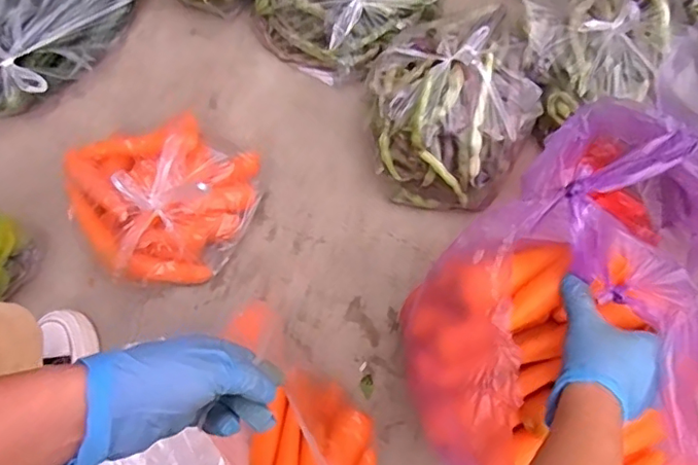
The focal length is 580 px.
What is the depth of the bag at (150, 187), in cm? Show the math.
Opposite edges: (68, 197), (258, 197)
True size ≈ 26.8 cm
Size in pixels = 258 - 68 = 190 px
Distance from the camera = focal length × true size / size in pixels = 580 × 26.8 / 190 = 81.8 cm
